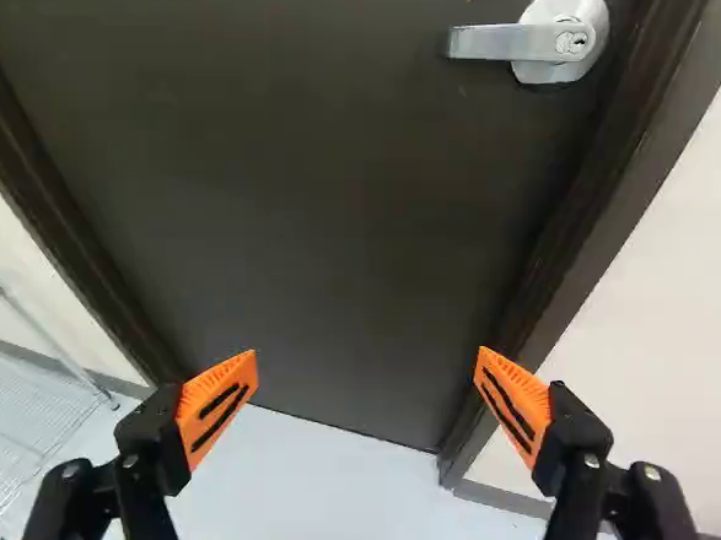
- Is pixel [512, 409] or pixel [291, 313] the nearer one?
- Pixel [512, 409].
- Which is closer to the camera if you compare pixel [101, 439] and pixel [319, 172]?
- Pixel [319, 172].
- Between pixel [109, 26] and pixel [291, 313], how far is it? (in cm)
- 51.1 centimeters.
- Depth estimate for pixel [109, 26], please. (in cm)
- 38.9 centimeters.
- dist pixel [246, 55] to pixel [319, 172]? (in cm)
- 15.9 centimeters.
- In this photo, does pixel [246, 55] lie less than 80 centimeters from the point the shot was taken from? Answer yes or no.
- Yes.
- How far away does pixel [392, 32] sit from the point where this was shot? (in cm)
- 32.7 centimeters.
